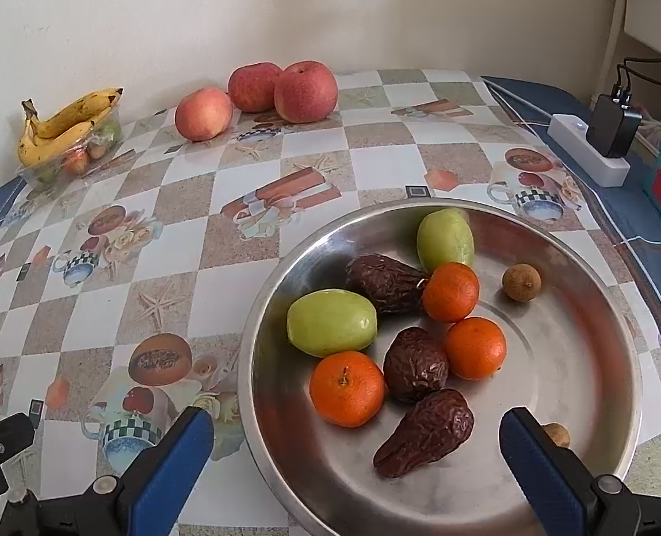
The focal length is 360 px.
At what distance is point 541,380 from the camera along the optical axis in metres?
0.181

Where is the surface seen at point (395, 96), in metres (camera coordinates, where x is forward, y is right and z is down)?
(0.434, 0.083, -0.236)

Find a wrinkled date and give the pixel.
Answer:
(428, 434)

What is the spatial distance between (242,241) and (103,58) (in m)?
0.474

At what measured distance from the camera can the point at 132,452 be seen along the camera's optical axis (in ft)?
0.577

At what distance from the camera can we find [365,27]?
0.444 meters

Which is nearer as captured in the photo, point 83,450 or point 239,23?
point 83,450

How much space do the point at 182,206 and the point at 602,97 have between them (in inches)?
17.63

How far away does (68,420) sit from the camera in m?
0.191

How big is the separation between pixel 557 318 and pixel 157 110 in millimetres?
625

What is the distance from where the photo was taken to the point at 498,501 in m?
0.140

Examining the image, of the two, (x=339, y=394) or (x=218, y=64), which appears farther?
(x=218, y=64)

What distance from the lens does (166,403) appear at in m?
0.198

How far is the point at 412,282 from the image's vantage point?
0.210 m

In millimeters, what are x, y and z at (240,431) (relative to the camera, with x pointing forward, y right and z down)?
(184, -53, 93)

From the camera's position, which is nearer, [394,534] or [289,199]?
[394,534]

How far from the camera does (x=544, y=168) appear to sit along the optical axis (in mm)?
299

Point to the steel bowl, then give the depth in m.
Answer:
[603,319], 0.175 m

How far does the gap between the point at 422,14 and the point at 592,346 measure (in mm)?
506
